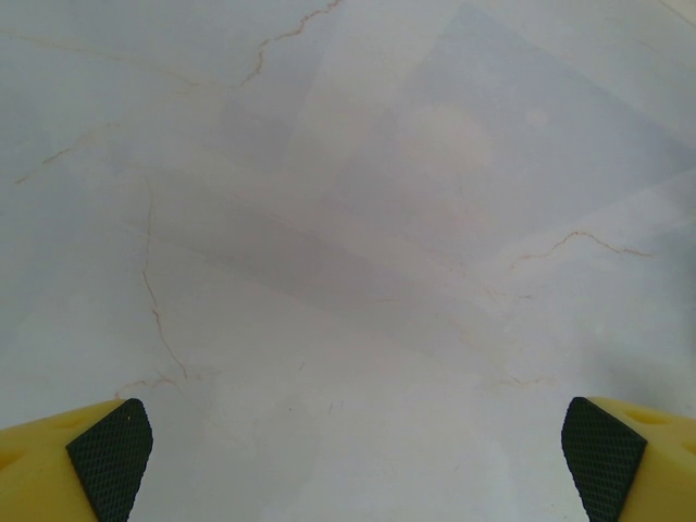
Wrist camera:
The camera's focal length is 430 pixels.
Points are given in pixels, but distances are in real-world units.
Distance (pixel [419, 140], pixel [156, 169]) = 14.3 cm
pixel [44, 438] depth value = 7.2 cm
pixel [666, 427] → pixel [479, 275] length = 16.6 cm
pixel [156, 169] depth from viewpoint = 18.9 cm
range to pixel [419, 140] = 24.9 cm
pixel [479, 275] distance to camera = 23.7 cm
pixel [481, 178] camera distance = 25.8 cm
distance between pixel [583, 90] and pixel [481, 178] = 14.0 cm
